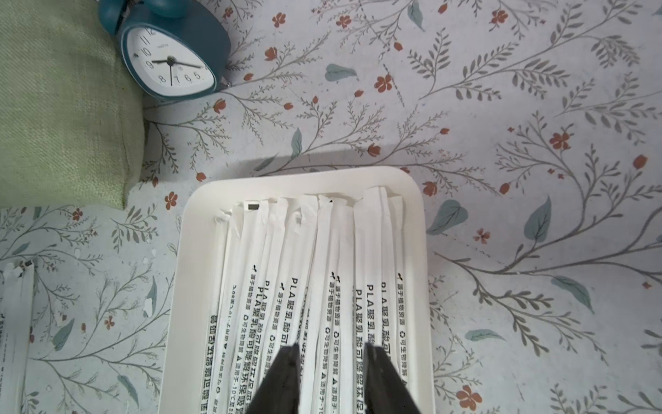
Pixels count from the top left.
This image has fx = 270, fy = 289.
What's the z-distance of the storage box at (306, 181) from the camera? I need it in cm. Reply in plain English. Answer: Estimated at 21.5 cm.
Relative to the camera, is point (344, 81) farther off than point (537, 134)? Answer yes or no. Answer: yes
Estimate the true distance between point (96, 2) and the storage box at (306, 181). I need it in cm. Reply in plain English. Answer: Straight line: 24.2 cm.
